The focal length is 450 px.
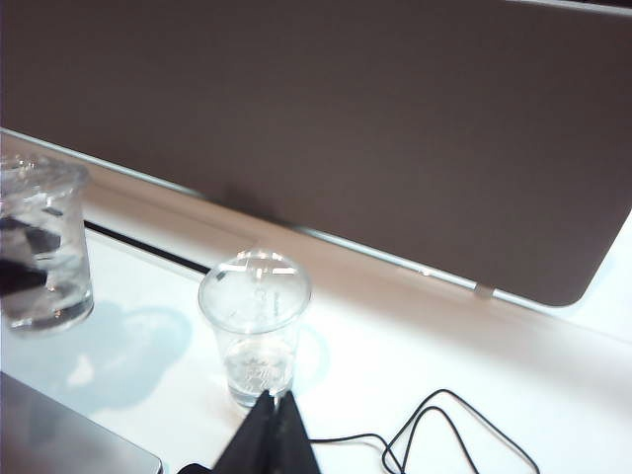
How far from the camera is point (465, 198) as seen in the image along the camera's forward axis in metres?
0.508

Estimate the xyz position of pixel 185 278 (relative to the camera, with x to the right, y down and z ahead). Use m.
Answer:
(-0.181, 0.057, 0.595)

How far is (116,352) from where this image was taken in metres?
0.501

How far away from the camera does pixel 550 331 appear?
547mm

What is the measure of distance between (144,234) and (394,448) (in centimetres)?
45.4

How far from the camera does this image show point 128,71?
624 millimetres

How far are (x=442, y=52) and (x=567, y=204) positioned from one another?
0.652ft

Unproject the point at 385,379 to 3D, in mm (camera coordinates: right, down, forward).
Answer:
(69, 156, 486)

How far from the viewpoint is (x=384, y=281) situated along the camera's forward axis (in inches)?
23.78

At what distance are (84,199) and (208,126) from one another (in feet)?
0.883

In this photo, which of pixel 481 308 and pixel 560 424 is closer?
pixel 560 424

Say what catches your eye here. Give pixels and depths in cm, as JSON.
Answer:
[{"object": "tall cup", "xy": [254, 316], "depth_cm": 36.2}]

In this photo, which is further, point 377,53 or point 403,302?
point 403,302

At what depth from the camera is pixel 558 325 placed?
555 mm

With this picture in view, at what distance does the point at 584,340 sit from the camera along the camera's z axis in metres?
0.539

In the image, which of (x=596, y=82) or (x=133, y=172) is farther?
(x=133, y=172)

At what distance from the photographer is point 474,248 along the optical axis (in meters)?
0.543

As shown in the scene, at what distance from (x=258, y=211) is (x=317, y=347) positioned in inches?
9.88
